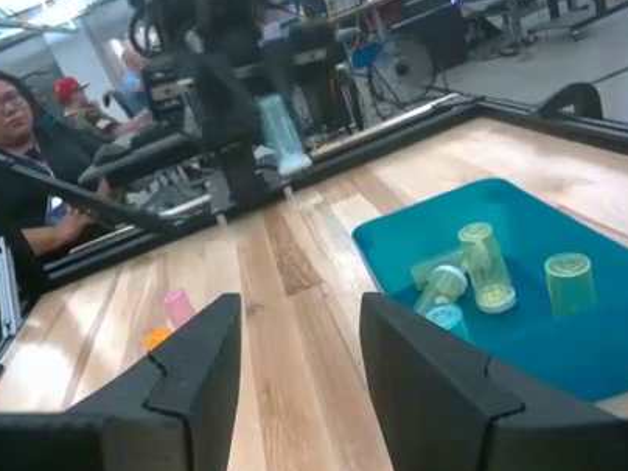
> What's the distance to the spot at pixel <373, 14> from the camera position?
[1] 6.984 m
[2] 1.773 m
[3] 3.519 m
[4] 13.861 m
[3] 3.519 m
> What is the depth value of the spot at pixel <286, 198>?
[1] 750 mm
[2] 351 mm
[1] 750 mm
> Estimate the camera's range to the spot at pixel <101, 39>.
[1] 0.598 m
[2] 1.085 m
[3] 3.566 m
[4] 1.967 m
[3] 3.566 m
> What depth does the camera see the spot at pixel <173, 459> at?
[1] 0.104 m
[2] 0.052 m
[2] 0.052 m
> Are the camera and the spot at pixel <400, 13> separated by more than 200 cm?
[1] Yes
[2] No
[1] Yes
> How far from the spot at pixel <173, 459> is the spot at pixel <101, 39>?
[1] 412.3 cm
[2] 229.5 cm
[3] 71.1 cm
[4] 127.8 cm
[1] 412.3 cm
